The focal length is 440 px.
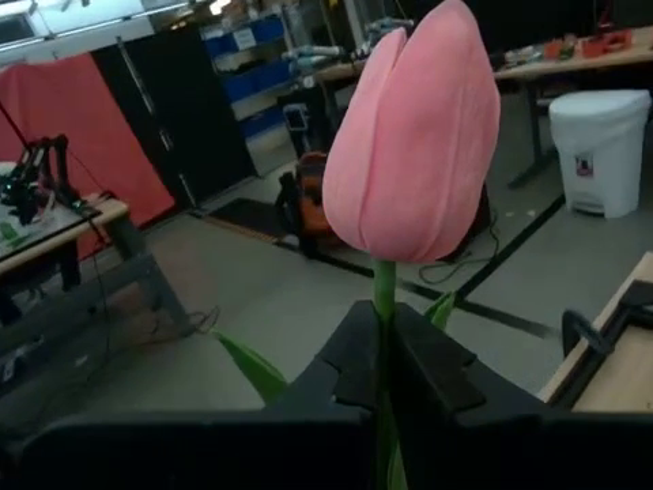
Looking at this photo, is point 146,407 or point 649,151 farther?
point 649,151

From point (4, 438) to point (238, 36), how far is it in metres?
4.681

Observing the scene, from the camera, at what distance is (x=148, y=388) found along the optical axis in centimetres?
226.2

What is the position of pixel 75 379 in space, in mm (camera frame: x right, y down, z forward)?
(-1424, 763, 2559)

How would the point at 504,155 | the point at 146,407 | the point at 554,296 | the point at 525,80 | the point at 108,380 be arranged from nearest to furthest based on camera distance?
the point at 554,296, the point at 146,407, the point at 108,380, the point at 525,80, the point at 504,155

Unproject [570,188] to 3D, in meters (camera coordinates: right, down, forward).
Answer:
(1.334, -0.308, 2.322)

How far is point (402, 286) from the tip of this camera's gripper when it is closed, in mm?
2252

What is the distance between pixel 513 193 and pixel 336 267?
4.046 feet

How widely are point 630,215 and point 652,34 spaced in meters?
0.915

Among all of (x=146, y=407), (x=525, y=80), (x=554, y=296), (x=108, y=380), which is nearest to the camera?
(x=554, y=296)

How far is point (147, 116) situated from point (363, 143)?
4.762m

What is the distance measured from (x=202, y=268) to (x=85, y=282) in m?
1.063

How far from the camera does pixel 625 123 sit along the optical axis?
194.1cm

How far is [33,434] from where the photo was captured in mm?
2186

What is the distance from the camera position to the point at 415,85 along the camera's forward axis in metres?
0.083

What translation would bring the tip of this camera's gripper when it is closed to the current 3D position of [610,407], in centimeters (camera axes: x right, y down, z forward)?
(30.8, 16.6, 37.1)

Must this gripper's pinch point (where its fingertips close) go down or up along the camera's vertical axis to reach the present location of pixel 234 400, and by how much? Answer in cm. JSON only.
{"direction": "down", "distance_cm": 67.5}

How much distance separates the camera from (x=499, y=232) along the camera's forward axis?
2.443 meters

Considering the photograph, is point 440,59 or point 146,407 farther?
point 146,407

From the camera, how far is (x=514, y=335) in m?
1.739

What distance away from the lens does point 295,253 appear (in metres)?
3.057

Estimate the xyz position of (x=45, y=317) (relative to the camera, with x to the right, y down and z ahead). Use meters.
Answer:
(-1.431, 0.372, 2.308)

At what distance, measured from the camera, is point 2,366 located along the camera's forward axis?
7.824 feet

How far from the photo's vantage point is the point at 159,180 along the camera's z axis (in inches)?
175.56

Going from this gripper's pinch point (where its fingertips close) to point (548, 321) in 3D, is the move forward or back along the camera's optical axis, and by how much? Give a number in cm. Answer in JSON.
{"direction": "forward", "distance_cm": 162.7}

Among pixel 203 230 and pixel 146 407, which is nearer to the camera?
pixel 146 407

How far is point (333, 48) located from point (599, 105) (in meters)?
2.340
